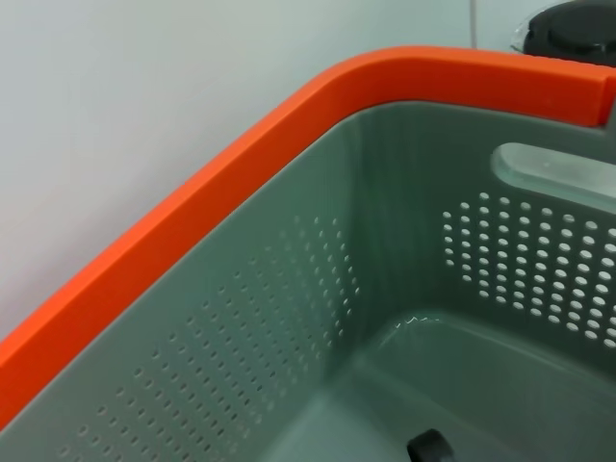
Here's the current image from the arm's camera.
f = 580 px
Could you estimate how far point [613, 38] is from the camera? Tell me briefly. That's 352 mm.
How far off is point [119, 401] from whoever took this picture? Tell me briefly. Roughly 250 mm from the viewpoint.
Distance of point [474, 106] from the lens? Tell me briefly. Close to 261 mm.
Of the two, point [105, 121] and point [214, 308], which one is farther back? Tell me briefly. Point [214, 308], it's more distant.
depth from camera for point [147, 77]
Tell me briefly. 239 mm, roughly.
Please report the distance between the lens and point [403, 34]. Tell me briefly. The camera is 362 mm from point [403, 34].
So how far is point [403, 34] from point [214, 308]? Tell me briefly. It's about 209 mm.
